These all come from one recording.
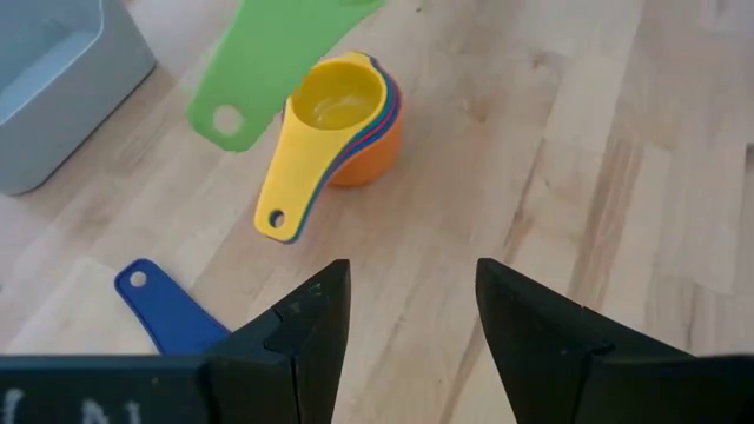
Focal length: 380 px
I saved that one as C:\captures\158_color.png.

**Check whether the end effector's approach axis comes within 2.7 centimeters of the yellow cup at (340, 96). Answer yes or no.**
No.

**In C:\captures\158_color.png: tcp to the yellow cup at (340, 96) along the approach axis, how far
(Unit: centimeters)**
~19.0 centimeters.

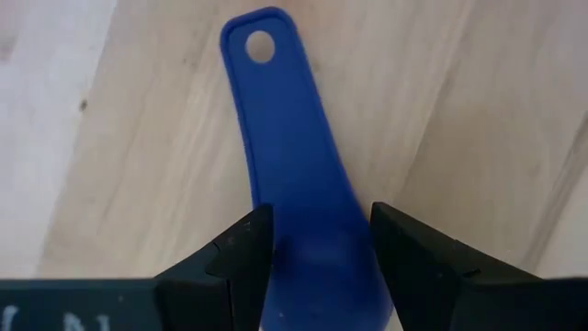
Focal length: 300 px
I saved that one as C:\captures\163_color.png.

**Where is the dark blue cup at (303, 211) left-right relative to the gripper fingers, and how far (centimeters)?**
Left: 0.7 centimeters.

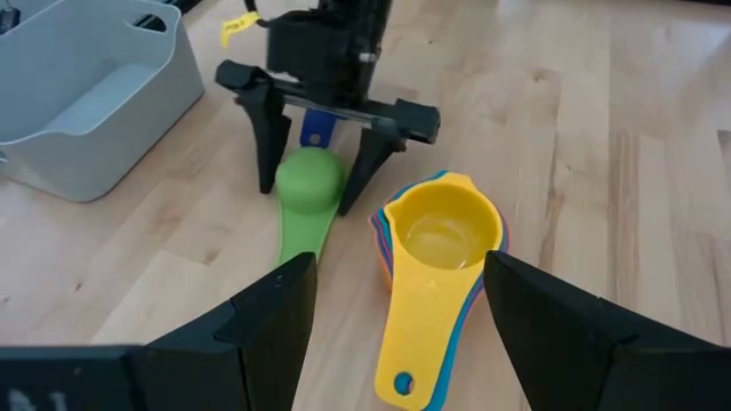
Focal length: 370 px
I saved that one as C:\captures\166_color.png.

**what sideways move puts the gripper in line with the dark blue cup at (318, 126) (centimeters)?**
Left: 5.9 centimeters.

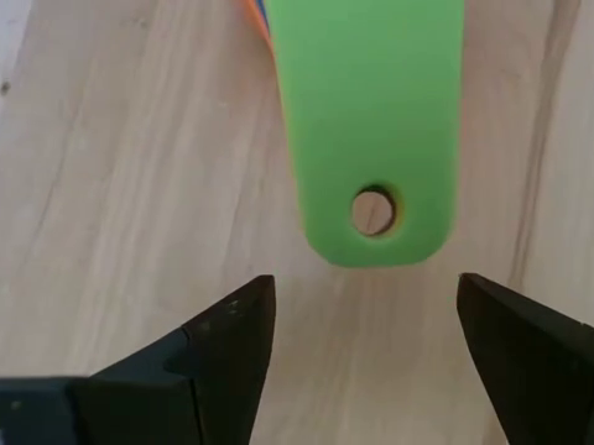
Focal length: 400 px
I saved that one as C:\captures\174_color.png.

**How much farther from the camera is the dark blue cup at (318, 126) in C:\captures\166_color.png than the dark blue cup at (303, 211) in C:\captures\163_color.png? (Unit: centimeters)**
24.3 centimeters.

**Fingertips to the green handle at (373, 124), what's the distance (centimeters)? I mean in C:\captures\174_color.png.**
~5.0 centimeters.

